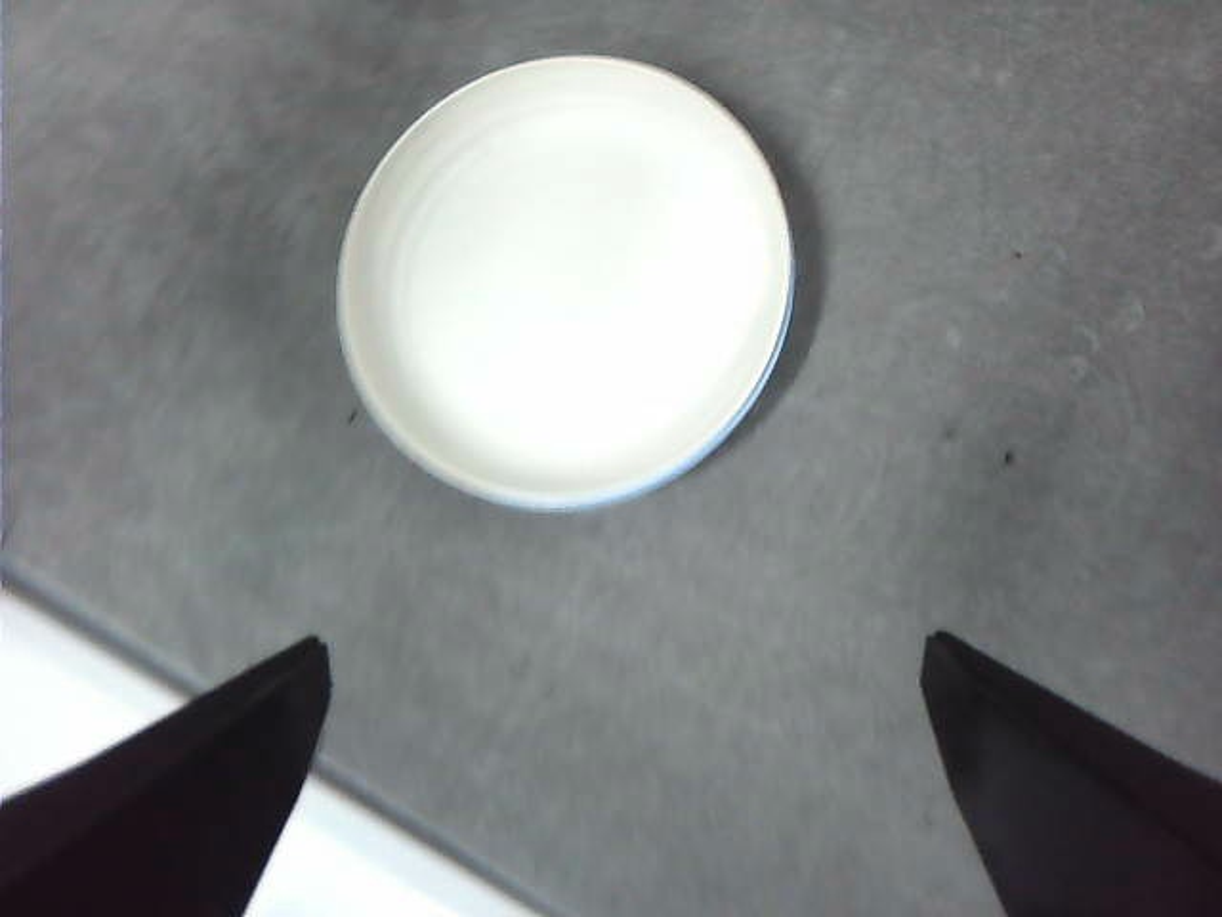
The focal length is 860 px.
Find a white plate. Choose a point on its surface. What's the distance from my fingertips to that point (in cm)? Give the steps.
Where the fingertips would meet: at (633, 662), depth ≈ 12.3 cm
White plate: at (566, 277), depth ≈ 39.6 cm
Forward = object depth - fingertip depth = 39.6 - 12.3 = 27.3 cm
Right of the fingertips ≈ -2.9 cm
Down from the fingertips ≈ -11.2 cm
Straight-line distance = √(forward² + right² + down²) = √(27.3² + (-2.9)² + (-11.2)²) = 29.7 cm
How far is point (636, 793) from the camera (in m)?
0.366
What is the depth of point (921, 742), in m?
0.344
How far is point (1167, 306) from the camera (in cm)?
34.6
